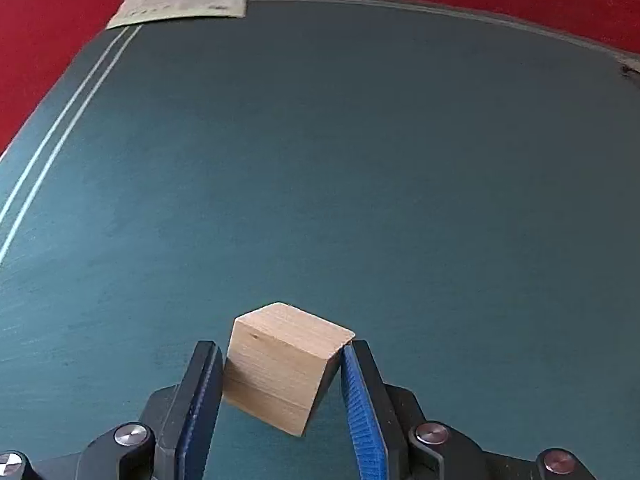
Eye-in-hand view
Tell me whether the pale wooden block at column 284, row 372 has to head closer to the camera or farther from the camera to reach the green table cover at column 354, row 169.
(1) closer
(2) farther
2
Which way along the image's horizontal axis does the green table cover at column 354, row 169 need to go to meet the folded paper at column 183, row 3? Select left or right.
(1) right
(2) left
2
In camera depth, does carrying the green table cover at column 354, row 169 to the folded paper at column 183, row 3 take it farther from the lens or closer to the lens?
(1) farther
(2) closer
1
Is a finger opening of 60 mm wide enough for the pale wooden block at column 284, row 372?
(1) Yes
(2) No
1
Left or right: which way does the pale wooden block at column 284, row 372 travel to reach the folded paper at column 183, row 3 in this shot?
(1) left
(2) right
1
Say whether the pale wooden block at column 284, row 372 appears up or down from the green table cover at column 354, row 169 in the image.
(1) down
(2) up
1
